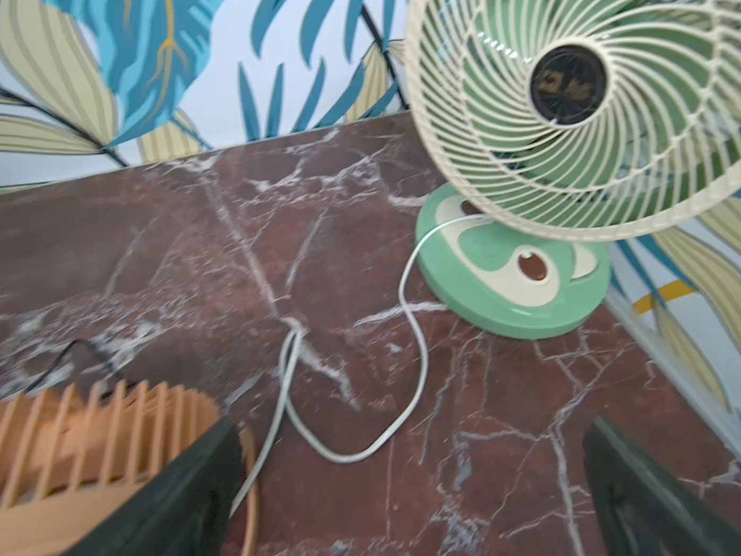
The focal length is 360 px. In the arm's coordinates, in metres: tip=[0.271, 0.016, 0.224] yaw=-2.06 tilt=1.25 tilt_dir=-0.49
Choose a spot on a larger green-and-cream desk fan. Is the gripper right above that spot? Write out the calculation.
Larger green-and-cream desk fan: at (623, 56)
Spot straight below the gripper: (406, 548)
Error right in the image ≈ 0.115 m
Error up in the image ≈ 0.176 m
Image right, in the arm's axes = (cos(yaw), sin(yaw)) = (cos(-2.06), sin(-2.06)) = (-0.470, -0.883)
Image up, in the arm's axes = (-sin(yaw), cos(yaw)) = (0.883, -0.470)
Move = error right · image right + error up · image up = 0.115 · (-0.470, -0.883) + 0.176 · (0.883, -0.470) = (0.101, -0.184) m
Target = tip + move = (0.271, 0.016) + (0.101, -0.184) = (0.372, -0.168) m
Length of the move = √(0.101² + (-0.184)²) = 0.210 m
Lined up (within 0.02 m)? 0.210 ≥ 0.02, so no
